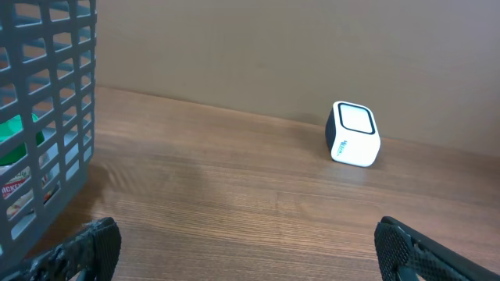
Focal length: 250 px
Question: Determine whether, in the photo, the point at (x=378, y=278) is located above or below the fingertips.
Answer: below

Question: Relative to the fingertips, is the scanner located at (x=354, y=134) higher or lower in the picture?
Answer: higher

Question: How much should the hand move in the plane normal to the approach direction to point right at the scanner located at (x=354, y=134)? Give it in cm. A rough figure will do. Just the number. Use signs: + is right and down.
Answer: (+20, +13)

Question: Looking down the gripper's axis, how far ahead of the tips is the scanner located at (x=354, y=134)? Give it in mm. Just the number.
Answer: 370

